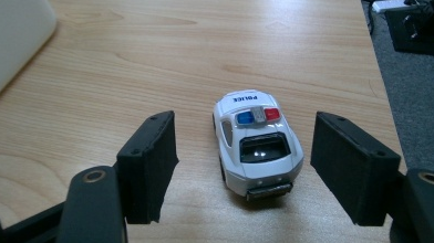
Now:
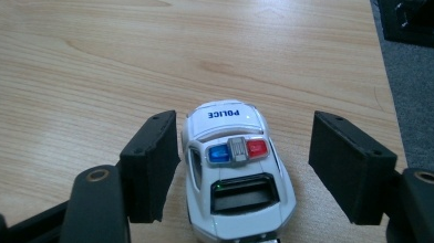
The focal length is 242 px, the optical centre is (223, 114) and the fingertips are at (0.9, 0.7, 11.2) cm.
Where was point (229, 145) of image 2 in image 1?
[252, 111]
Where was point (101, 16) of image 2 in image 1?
[141, 34]
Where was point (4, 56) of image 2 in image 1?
[70, 67]
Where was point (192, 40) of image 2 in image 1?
[215, 49]
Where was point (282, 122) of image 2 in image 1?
[291, 107]
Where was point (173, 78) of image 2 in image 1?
[202, 78]
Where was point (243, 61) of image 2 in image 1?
[257, 63]
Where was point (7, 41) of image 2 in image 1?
[71, 56]
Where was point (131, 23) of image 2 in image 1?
[165, 38]
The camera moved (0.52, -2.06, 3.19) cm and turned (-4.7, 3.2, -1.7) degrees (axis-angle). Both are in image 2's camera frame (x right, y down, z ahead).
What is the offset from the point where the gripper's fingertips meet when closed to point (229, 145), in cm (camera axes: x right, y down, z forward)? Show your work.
Match in image 1: (252, 111)
Lens distortion: small
With the camera's turn undone = (252, 111) rotated by (4.7, -3.2, 1.7) degrees = (239, 92)
Disparity in y = 92 - 145 = -53 px
Pixels from centre = 92 - 114 = -22 px
Depth = (focal length × move down - pixels from centre × move ahead) / disparity = (242 × (-2.06) - (-22) × 3.19) / (-53) = (-498.52 - (-70.18)) / (-53) = -428.34 / (-53) = 8.1 cm
Right of the camera = (x - centre x) × depth / focal length = (229 - 223) × 8.1 / 242 = 0.2 cm
Down from the camera = (y - centre y) × depth / focal length = (145 - 114) × 8.1 / 242 = 1.0 cm
From the fingertips = (right, down, depth) - fingertips = (0.2, 1.0, 8.1) - (0.9, 0.7, 11.2) = (-0.7, 0.3, -3.1) cm
If I closed now, would that point be between the fingertips? maybe
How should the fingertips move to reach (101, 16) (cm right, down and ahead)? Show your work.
Match in image 1: (141, 34)
Lens distortion: small
With the camera's turn undone = (141, 34) rotated by (4.7, -3.2, 1.7) degrees = (126, 7)
Disparity in x = 126 - 101 = 25 px
Pixels from centre = 126 - 223 = -97 px
Depth = (focal length × move right - pixels from centre × move ahead) / disparity = (242 × 0.52 - (-97) × 3.19) / 25 = (125.84 - (-309.43)) / 25 = 435.27 / 25 = 17.4 cm
Right of the camera ≈ -8.9 cm
Down from the camera ≈ -7.2 cm
From the fingertips = (right, down, depth) - fingertips = (-8.9, -7.2, 17.4) - (0.9, 0.7, 11.2) = (-9.8, -7.9, 6.2) cm
If I closed now, would that point be between the fingertips? no
